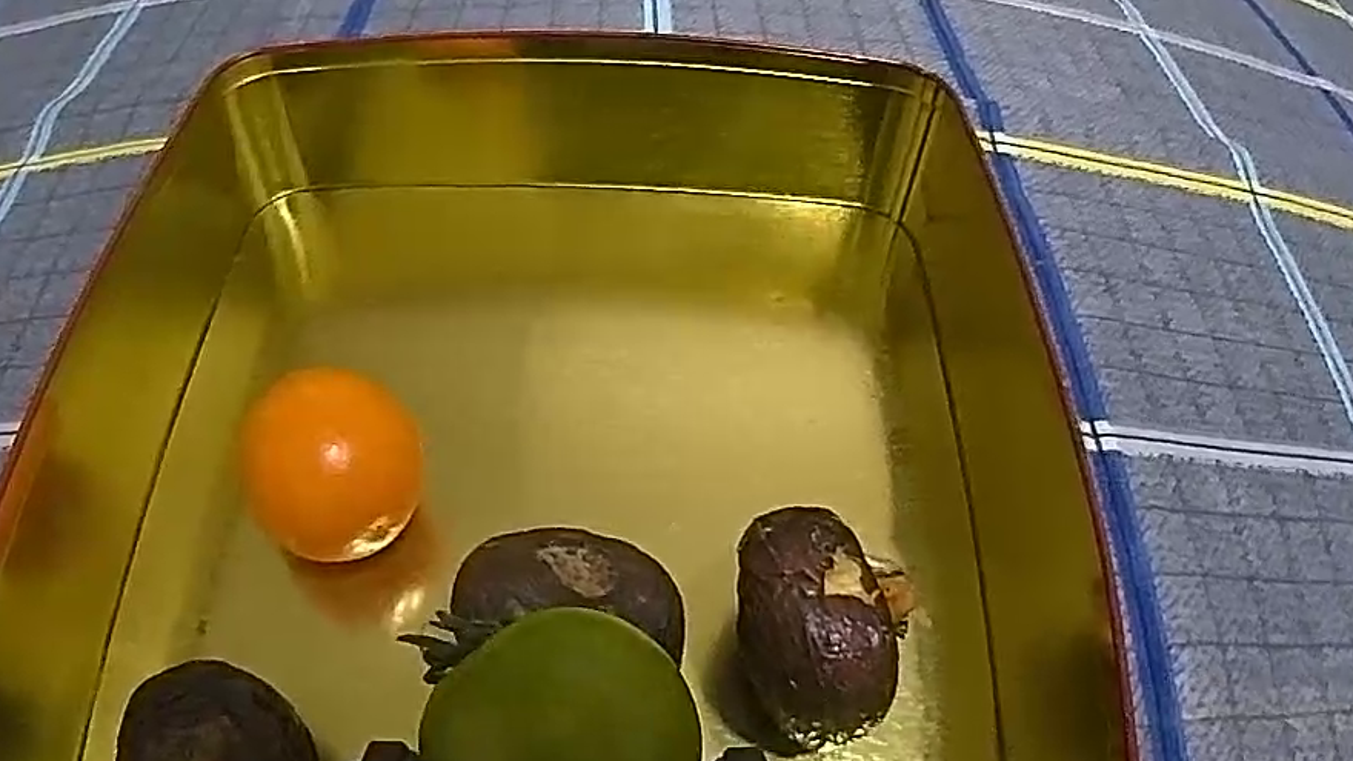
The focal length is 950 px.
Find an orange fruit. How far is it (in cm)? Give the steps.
Position in the image: (328, 445)
Edges: (330, 368), (330, 561)
Size in pixels = 561 - 368 = 193 px
Real size ≈ 3.6 cm
Distance from the camera = focal length · real size / size in pixels = 950 · 3.6 / 193 = 17.7 cm
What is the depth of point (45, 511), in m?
0.15
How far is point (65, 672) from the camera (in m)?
0.16
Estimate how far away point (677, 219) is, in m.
0.23
